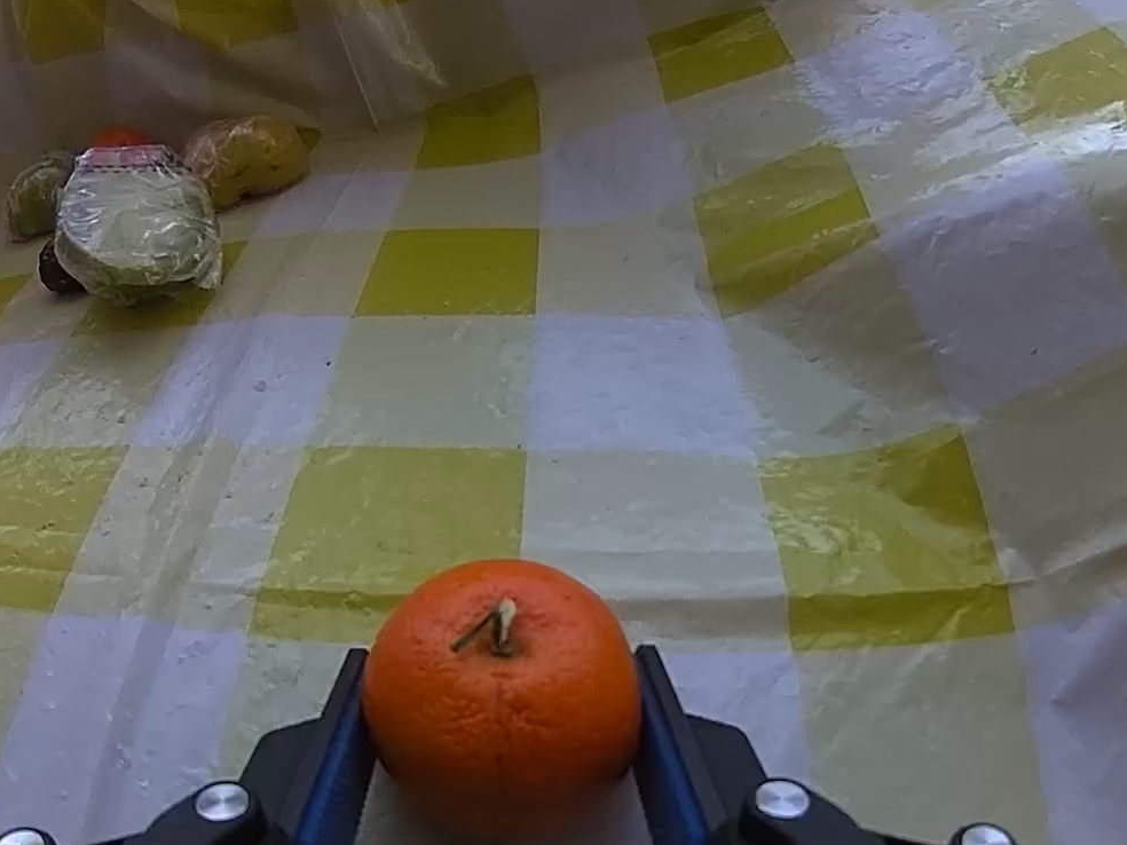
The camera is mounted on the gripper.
Edge to edge, how wide is the round orange fruit near (498, 679)? Tell me briefly.
=> 41 millimetres
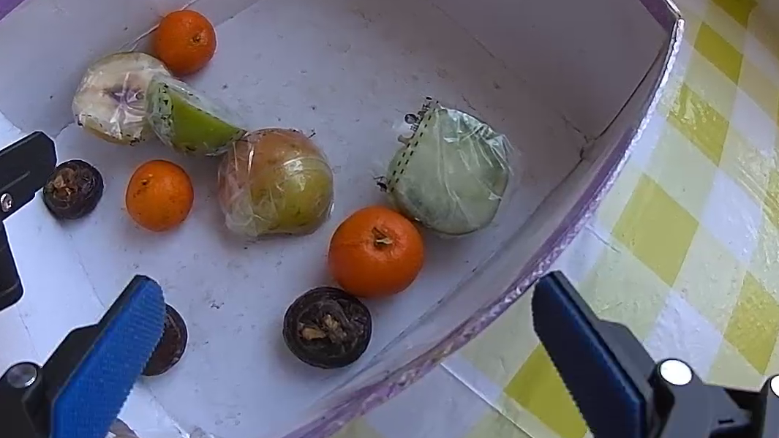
Edge to edge, how wide is the pale fruit near (276, 182)? Tell me briefly.
=> 60 millimetres
